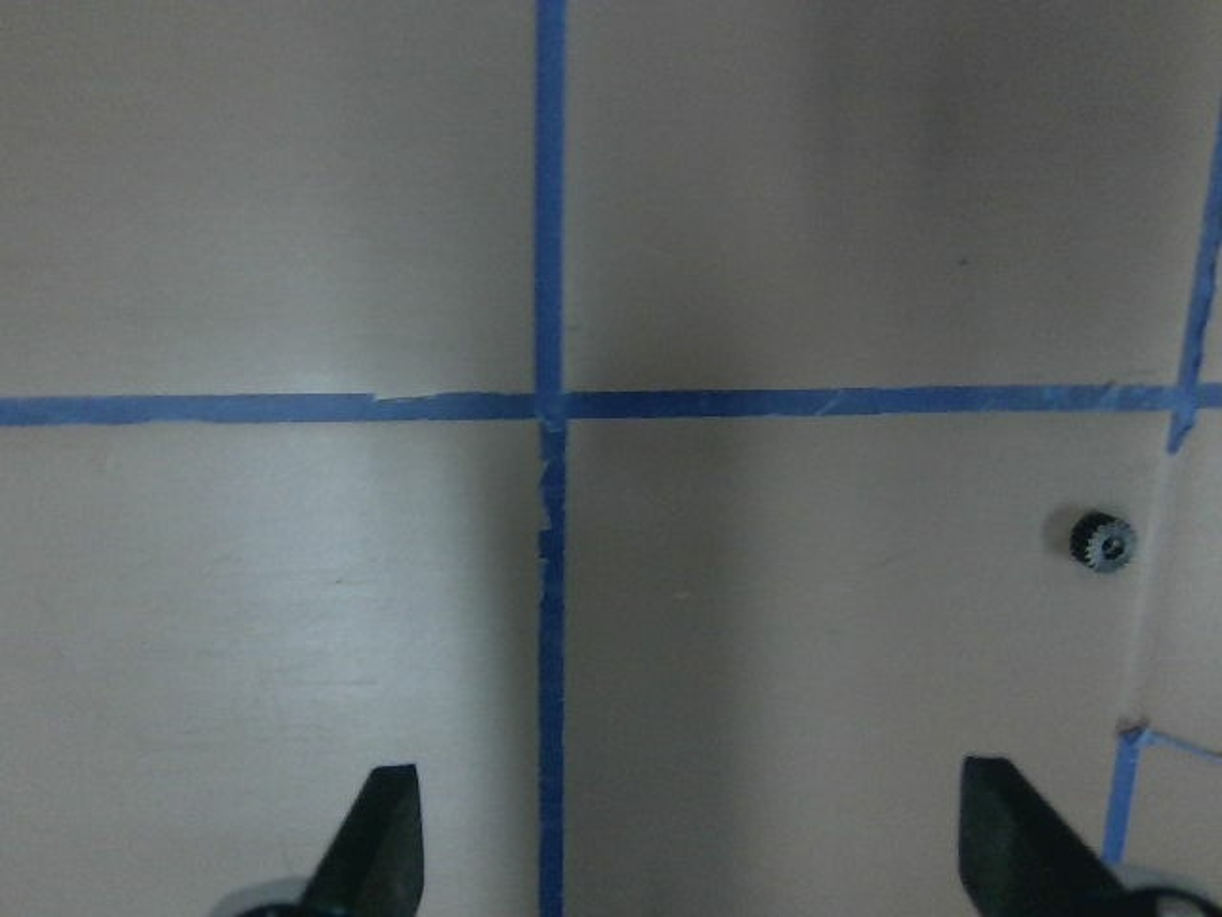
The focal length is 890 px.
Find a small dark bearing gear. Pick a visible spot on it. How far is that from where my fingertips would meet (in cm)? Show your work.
Where the fingertips would meet: pixel (684, 779), depth ≈ 16.0 cm
Small dark bearing gear: pixel (1104, 539), depth ≈ 34.5 cm
Ahead = object depth - fingertip depth = 34.5 - 16.0 = 18.5 cm
Right of the fingertips ≈ 17.8 cm
Down from the fingertips ≈ -2.7 cm
Total distance = √(ahead² + right² + down²) = √(18.5² + 17.8² + (-2.7)²) = 25.8 cm
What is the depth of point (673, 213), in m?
0.312
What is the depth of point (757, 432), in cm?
33.1
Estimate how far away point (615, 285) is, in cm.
31.6
